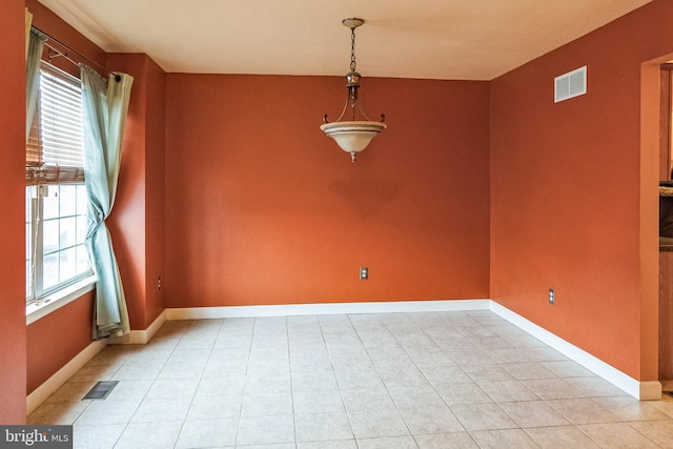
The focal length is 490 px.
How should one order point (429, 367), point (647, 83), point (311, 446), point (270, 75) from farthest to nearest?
1. point (270, 75)
2. point (429, 367)
3. point (647, 83)
4. point (311, 446)

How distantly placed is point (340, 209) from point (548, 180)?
1.94 m

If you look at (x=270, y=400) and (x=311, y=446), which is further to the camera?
(x=270, y=400)

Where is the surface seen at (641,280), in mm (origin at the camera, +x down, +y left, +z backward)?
(339, -1860, -2977)

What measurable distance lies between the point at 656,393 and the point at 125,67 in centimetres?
442

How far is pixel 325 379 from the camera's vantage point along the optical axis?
328 cm

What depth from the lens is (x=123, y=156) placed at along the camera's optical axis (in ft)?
13.0

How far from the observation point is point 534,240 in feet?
13.9

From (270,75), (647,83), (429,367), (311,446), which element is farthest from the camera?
(270,75)

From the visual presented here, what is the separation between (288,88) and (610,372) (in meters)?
3.59

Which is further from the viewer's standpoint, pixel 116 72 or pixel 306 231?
pixel 306 231

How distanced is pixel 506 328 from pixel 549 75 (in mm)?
2219

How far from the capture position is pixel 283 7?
2.99m

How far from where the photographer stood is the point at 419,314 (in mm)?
4930

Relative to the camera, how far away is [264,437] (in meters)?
2.50

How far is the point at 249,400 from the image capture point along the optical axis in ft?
9.66

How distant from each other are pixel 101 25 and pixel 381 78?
257 cm

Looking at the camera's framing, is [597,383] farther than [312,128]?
No

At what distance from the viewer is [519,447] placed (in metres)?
2.42

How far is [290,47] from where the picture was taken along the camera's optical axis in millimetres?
3838

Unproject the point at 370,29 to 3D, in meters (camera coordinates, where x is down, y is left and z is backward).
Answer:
(-1.35, -0.24, -3.40)

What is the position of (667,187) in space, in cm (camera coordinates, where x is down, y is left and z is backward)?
(-25, -225, -332)

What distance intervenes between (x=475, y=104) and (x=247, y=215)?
2.58 m
